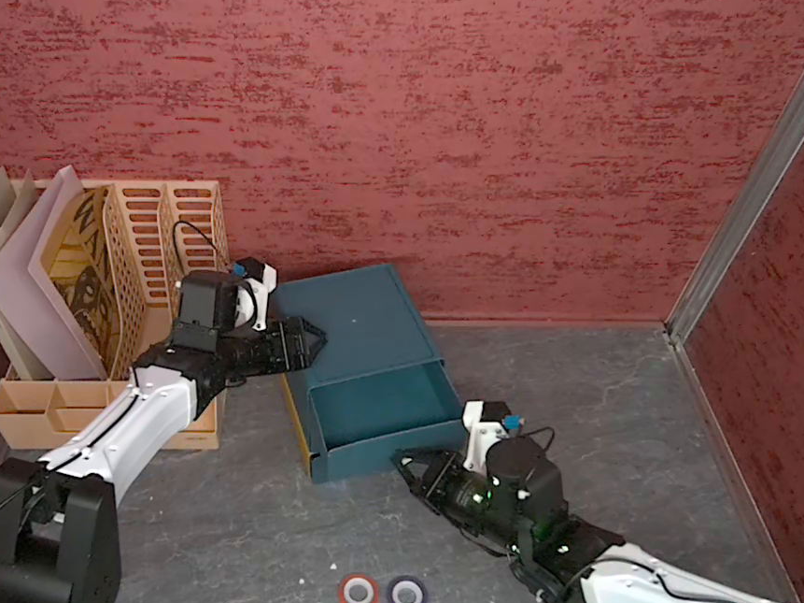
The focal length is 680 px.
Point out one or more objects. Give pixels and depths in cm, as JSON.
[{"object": "pink folder", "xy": [49, 350], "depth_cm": 99.8}]
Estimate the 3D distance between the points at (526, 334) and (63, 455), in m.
0.908
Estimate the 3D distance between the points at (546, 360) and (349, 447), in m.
0.534
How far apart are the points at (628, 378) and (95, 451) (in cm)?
94.0
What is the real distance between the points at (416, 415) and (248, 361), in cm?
25.1
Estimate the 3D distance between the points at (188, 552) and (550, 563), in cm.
51.4
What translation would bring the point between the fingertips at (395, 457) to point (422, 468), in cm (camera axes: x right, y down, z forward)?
2.9, 1.0, -2.9
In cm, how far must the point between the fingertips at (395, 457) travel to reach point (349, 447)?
6.7
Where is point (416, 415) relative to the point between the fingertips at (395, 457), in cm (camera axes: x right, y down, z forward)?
3.7, -4.9, 8.1
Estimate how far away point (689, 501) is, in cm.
101.4
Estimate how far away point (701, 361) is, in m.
1.220
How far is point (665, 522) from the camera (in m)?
0.990
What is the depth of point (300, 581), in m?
0.927
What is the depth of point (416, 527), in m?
0.982
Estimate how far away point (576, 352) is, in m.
1.201
